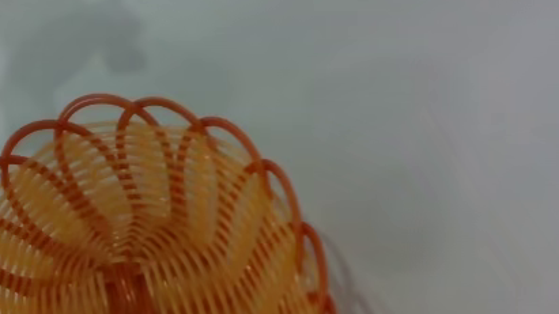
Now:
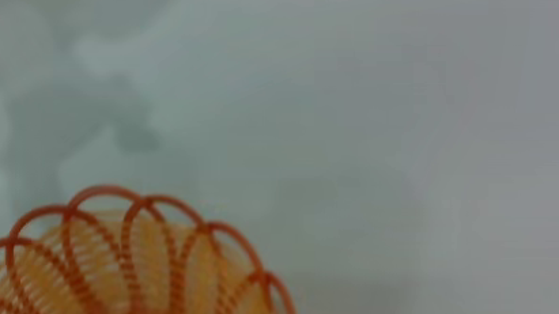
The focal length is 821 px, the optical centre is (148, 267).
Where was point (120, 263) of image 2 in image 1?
[118, 174]
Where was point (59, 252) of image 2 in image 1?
[54, 168]
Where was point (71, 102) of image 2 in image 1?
[60, 29]
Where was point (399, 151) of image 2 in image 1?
[398, 37]
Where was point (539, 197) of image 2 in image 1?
[547, 65]
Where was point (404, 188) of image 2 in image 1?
[406, 73]
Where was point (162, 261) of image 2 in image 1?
[160, 166]
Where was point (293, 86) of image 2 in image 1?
out of view
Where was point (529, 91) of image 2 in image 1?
out of view
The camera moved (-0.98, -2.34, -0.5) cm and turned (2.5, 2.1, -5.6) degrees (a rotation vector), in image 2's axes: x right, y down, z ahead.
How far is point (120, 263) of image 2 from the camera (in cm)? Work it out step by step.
Match in image 1: (118, 174)
Lens distortion: small
Without the rotation = (118, 174) rotated by (-2.5, -2.1, 5.6) degrees = (96, 206)
Disparity in y = 206 − 263 = -57 px
Pixels from centre = 206 − 267 = -61 px
Depth = (focal length × move down − pixels from centre × move ahead) / disparity = (821 × (-2.34) − (-61) × (-0.5)) / (-57) = (-1921.14 − 30.5) / (-57) = -1951.64 / (-57) = 34.2 cm
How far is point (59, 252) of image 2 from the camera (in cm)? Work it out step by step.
Match in image 1: (54, 168)
Lens distortion: small
Without the rotation = (54, 168) rotated by (-2.5, -2.1, 5.6) degrees = (32, 194)
Disparity in y = 194 − 252 = -58 px
Pixels from centre = 194 − 267 = -73 px
Depth = (focal length × move down − pixels from centre × move ahead) / disparity = (821 × (-2.34) − (-73) × (-0.5)) / (-58) = (-1921.14 − 36.5) / (-58) = -1957.64 / (-58) = 33.8 cm
